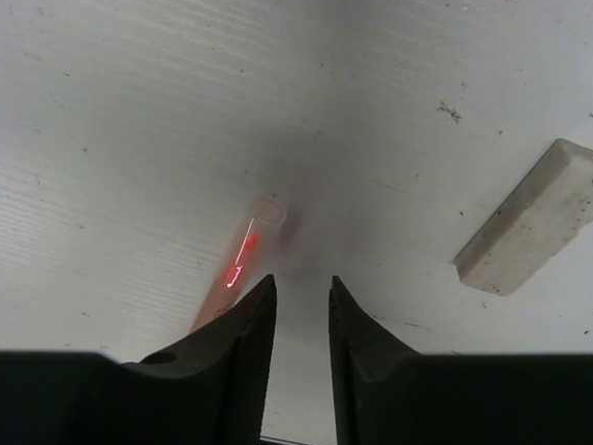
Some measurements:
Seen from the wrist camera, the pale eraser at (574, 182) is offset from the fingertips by 76 mm right.
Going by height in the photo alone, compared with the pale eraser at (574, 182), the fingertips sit lower.
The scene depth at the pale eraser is 109 mm.
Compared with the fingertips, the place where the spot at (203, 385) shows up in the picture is lower.
